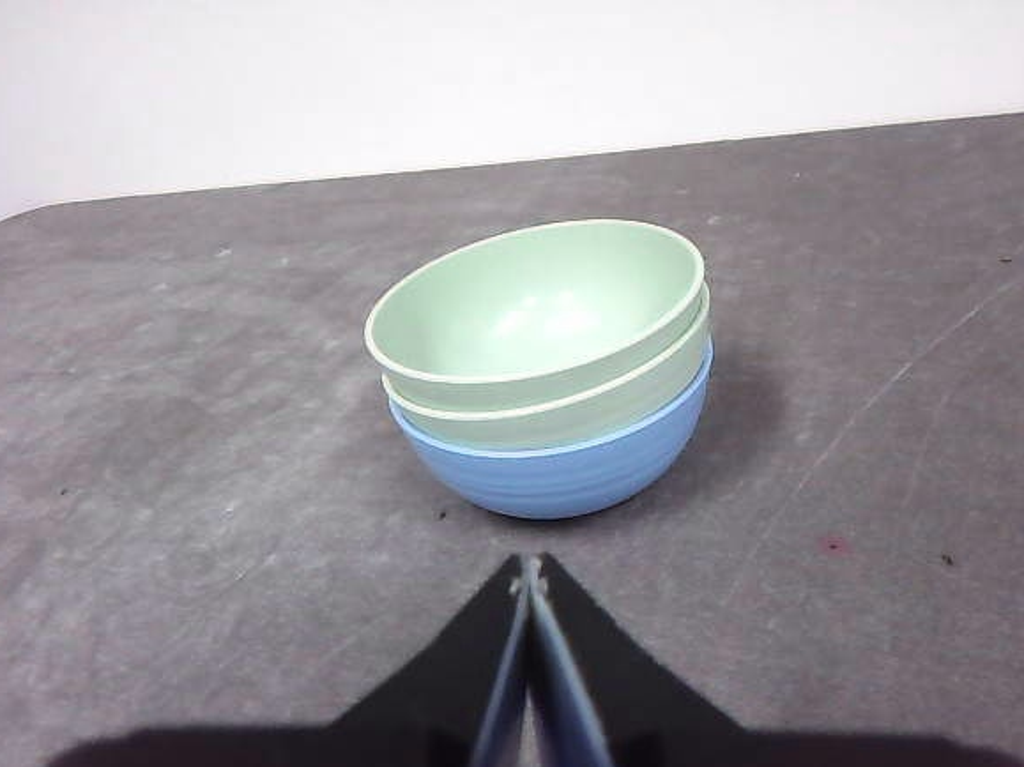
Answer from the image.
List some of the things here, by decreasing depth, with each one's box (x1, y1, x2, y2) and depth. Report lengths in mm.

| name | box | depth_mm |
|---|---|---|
| light green bowl | [364, 219, 709, 412] | 390 |
| blue bowl | [391, 341, 713, 520] | 290 |
| light green bowl | [382, 309, 709, 451] | 275 |

